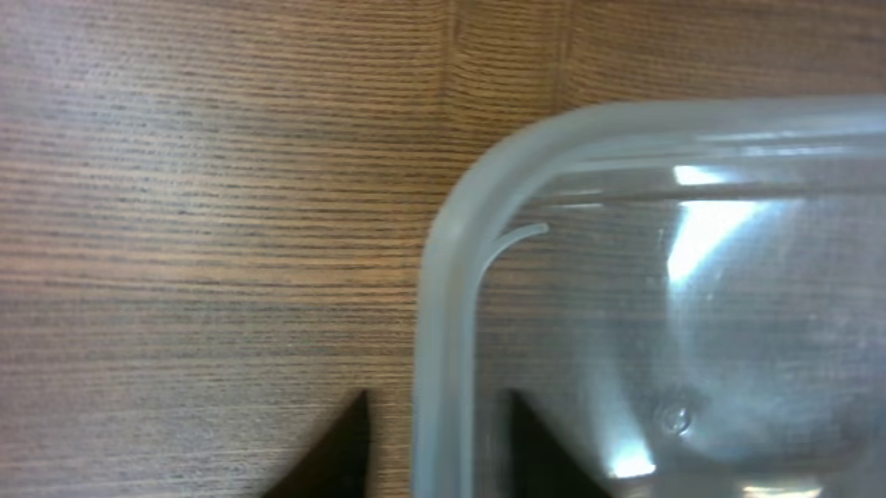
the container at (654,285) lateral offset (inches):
right 3
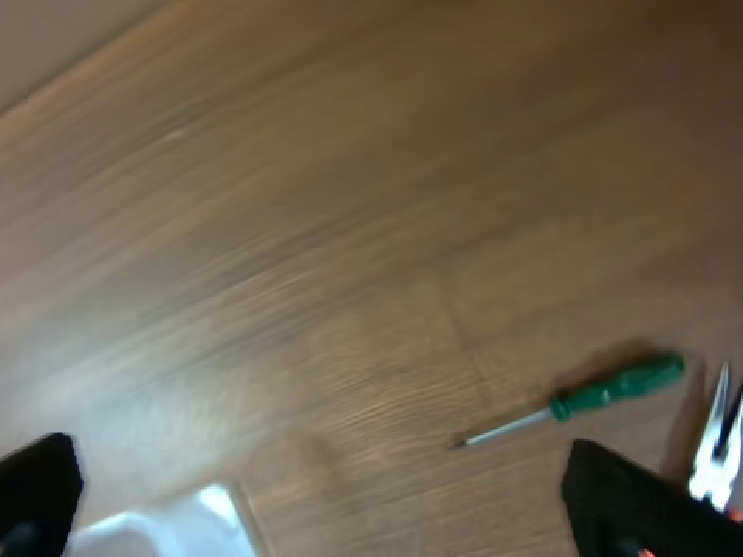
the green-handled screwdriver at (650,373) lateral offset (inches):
right 7
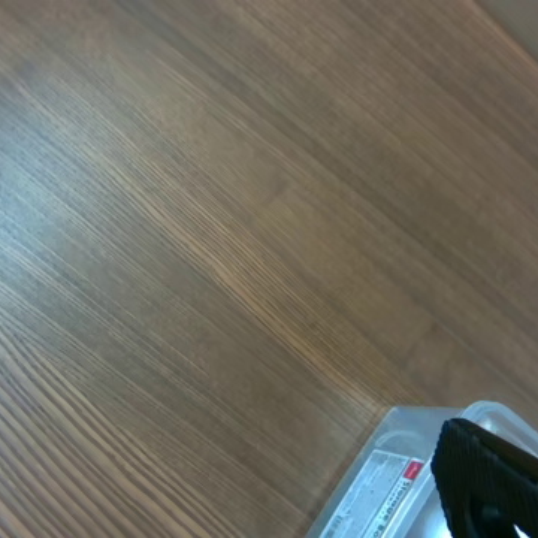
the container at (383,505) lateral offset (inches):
right 4
